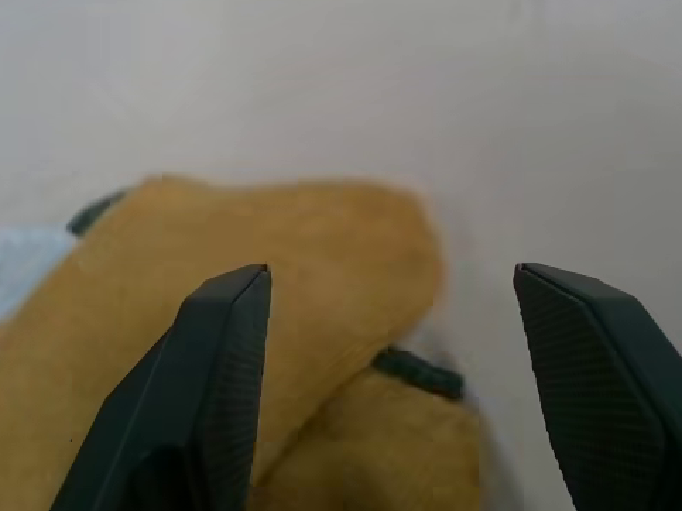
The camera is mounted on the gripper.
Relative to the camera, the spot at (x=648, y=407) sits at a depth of six centimetres.
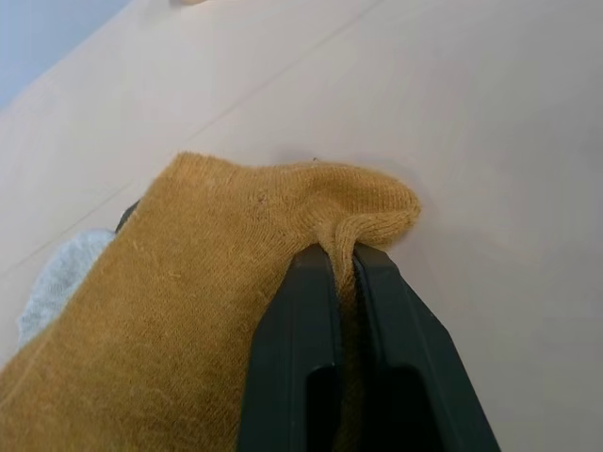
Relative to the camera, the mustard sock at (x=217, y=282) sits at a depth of ten centimetres.
